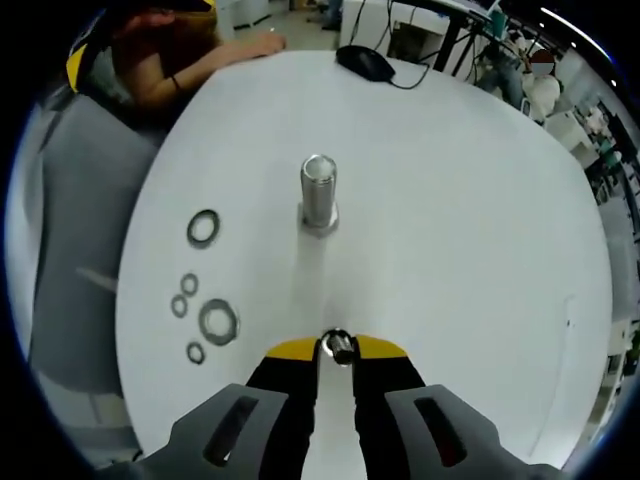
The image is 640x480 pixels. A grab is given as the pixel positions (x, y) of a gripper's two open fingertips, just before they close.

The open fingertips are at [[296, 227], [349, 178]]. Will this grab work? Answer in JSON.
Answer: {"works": true}

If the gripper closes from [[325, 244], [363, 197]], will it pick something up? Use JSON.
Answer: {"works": false, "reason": "slips"}

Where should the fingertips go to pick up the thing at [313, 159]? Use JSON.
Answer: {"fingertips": [[287, 196], [351, 198]]}

